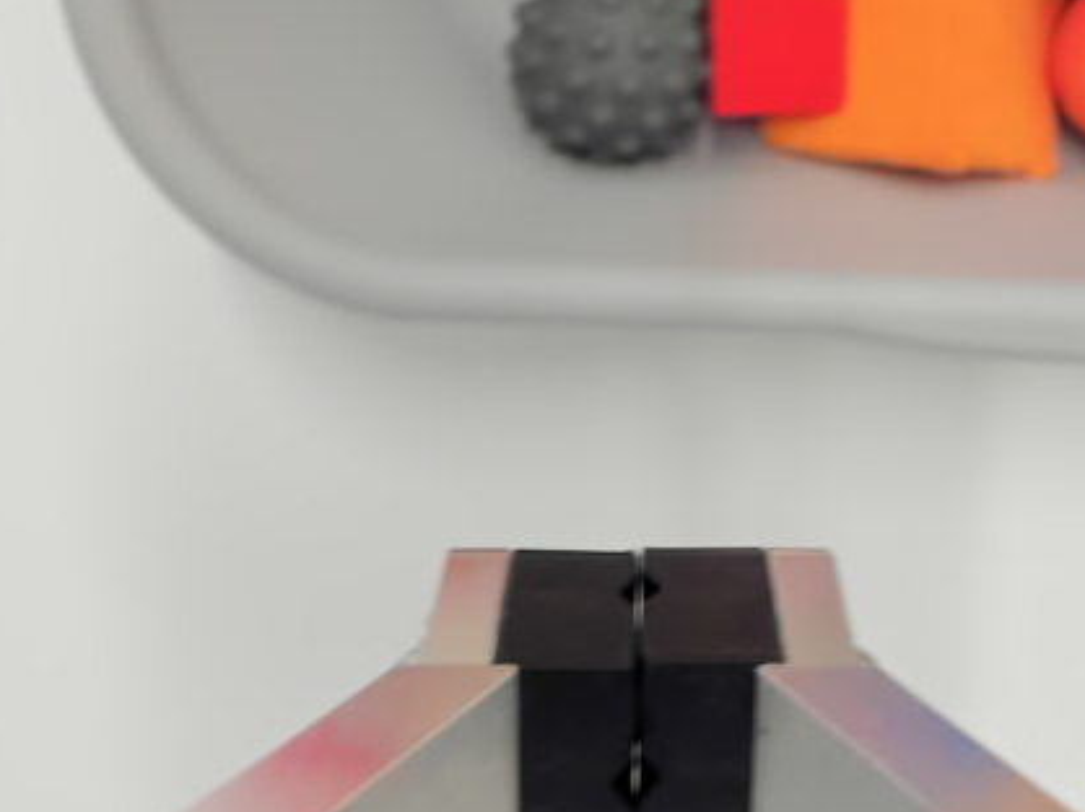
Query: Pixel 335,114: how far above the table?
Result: Relative to the table, the height of pixel 335,114 is 8 cm.
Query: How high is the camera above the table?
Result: The camera is 46 cm above the table.
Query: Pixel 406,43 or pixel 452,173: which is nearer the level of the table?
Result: Of pixel 406,43 and pixel 452,173, pixel 406,43 is lower.
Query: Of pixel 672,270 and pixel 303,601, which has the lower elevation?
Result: Of pixel 672,270 and pixel 303,601, pixel 303,601 is lower.
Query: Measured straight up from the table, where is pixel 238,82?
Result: Relative to the table, the height of pixel 238,82 is 10 cm.
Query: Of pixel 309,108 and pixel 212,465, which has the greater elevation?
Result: Of pixel 309,108 and pixel 212,465, pixel 309,108 is higher.
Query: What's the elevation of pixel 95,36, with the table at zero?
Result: Relative to the table, the height of pixel 95,36 is 12 cm.
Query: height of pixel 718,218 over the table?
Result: Pixel 718,218 is 8 cm above the table.
